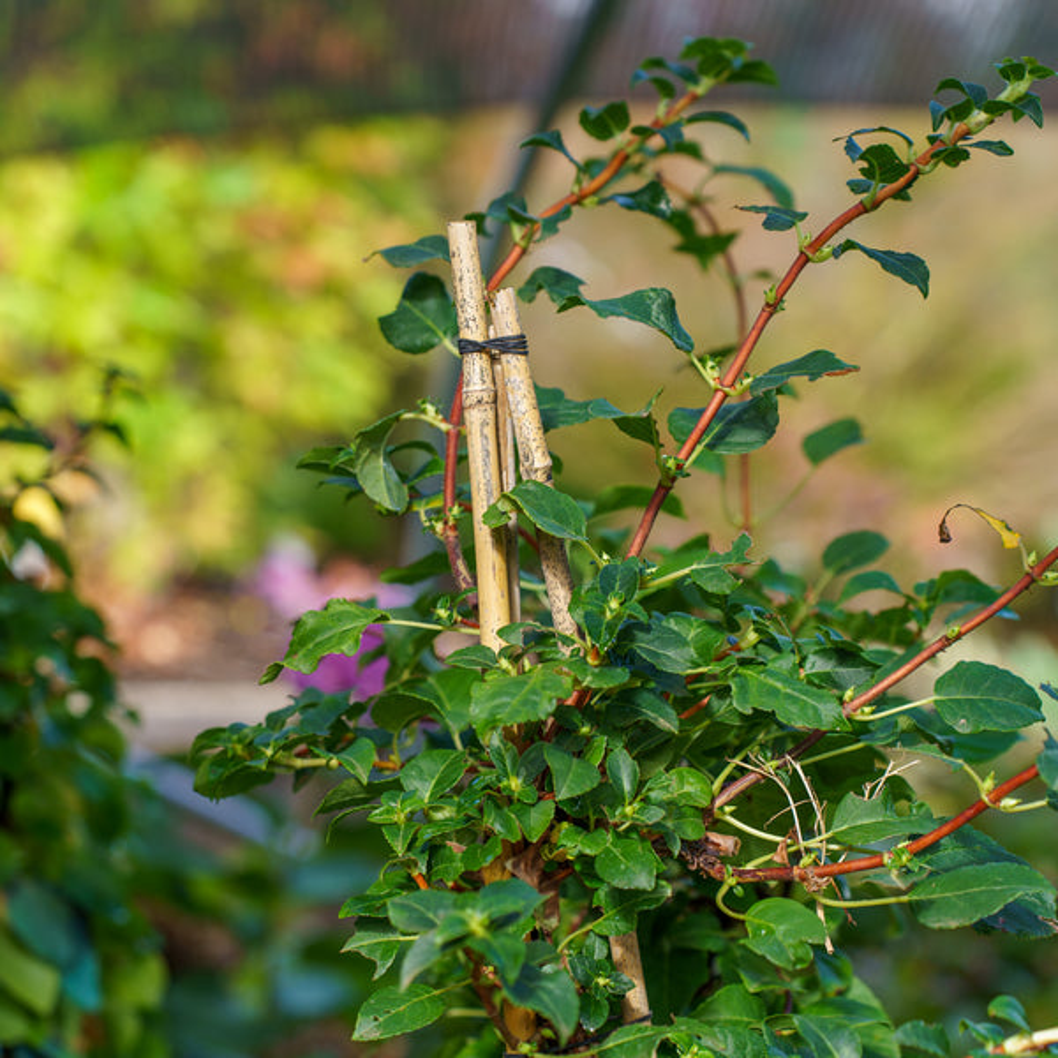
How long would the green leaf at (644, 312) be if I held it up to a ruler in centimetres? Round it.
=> 4 centimeters
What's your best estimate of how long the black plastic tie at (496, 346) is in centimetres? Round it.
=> 2 centimeters
